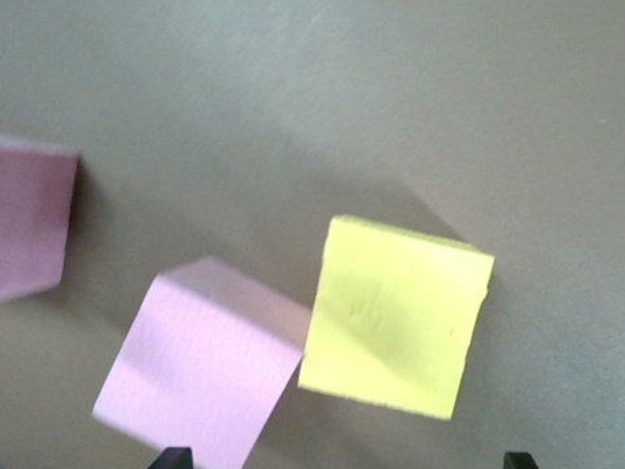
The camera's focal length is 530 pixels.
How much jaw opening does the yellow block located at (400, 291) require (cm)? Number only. 5.8
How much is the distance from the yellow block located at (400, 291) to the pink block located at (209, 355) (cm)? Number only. 7.3
